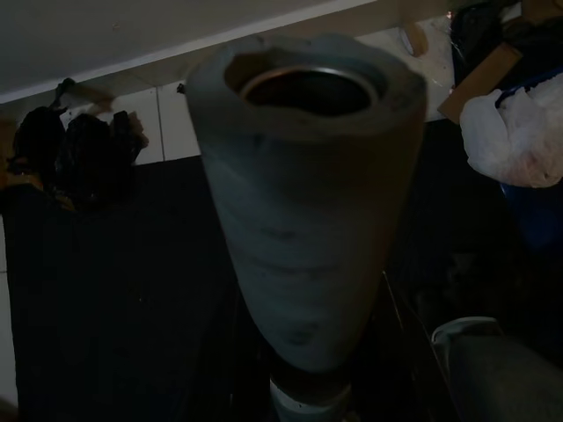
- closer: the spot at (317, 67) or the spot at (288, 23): spot at (317, 67)
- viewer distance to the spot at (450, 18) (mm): 520
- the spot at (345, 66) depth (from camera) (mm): 60
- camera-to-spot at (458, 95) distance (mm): 518
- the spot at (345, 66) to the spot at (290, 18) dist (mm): 498
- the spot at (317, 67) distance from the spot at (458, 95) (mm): 539
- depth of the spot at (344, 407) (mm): 76
